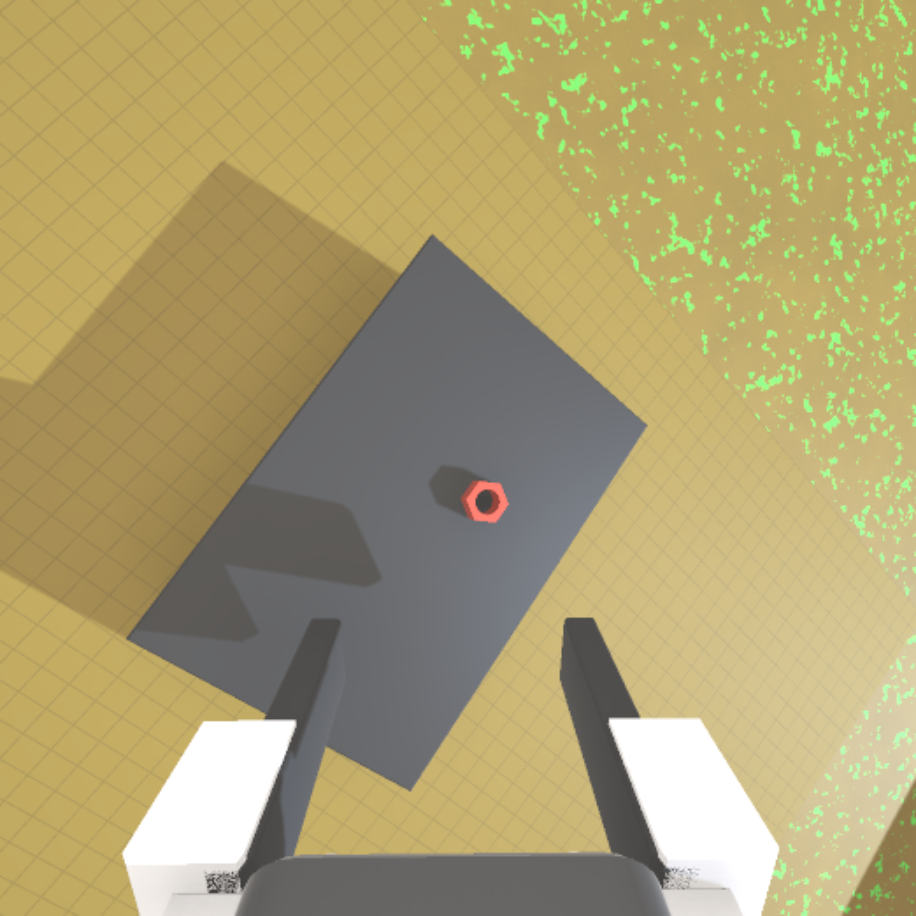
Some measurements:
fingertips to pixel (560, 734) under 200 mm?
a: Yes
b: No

a

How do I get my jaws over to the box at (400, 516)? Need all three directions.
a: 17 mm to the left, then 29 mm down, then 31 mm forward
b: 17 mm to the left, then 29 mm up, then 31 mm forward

b

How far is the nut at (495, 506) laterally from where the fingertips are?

15 mm to the right.

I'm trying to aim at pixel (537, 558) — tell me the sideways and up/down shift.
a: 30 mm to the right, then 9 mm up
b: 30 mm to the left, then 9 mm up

a

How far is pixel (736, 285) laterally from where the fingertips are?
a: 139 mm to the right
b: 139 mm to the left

a

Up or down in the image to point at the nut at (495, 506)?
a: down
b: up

b

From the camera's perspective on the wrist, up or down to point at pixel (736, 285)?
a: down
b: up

b

